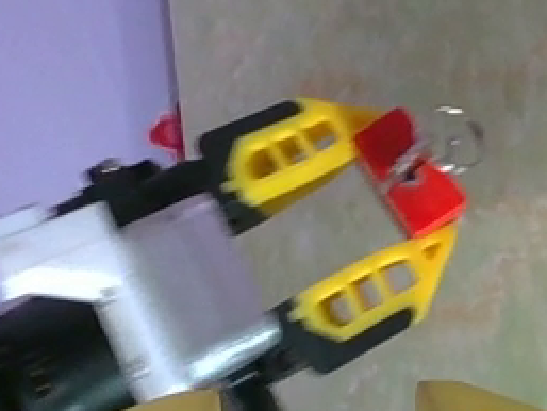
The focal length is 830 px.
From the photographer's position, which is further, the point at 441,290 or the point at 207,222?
the point at 441,290

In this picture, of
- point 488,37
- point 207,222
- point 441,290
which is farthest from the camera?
point 441,290

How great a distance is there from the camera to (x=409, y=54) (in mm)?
415

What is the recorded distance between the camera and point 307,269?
549 mm

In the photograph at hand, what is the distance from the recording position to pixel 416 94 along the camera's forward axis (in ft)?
1.36

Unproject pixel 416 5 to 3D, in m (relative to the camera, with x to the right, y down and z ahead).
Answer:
(0.072, -0.100, 0.406)

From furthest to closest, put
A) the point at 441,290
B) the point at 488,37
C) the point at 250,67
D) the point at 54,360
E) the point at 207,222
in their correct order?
1. the point at 250,67
2. the point at 441,290
3. the point at 488,37
4. the point at 54,360
5. the point at 207,222

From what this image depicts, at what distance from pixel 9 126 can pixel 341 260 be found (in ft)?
1.42

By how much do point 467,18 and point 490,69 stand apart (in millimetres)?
29

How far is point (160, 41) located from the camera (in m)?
0.87

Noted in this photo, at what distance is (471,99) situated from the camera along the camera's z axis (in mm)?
374

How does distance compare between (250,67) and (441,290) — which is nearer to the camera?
(441,290)

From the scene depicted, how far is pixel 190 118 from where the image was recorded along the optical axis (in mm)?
737

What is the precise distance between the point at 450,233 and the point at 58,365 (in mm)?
130

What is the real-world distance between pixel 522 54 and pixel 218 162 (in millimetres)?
149

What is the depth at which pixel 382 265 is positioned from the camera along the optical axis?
0.27 metres

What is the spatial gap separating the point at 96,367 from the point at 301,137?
9.7 centimetres

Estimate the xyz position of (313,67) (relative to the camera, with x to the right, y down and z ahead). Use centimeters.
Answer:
(2.5, -8.7, 51.4)

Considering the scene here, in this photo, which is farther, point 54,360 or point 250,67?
point 250,67

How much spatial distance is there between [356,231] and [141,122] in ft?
1.39

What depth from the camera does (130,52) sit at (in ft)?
2.80

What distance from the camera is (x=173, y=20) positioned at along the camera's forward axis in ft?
2.49

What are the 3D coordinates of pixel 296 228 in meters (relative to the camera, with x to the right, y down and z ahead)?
(0.016, 0.014, 0.557)
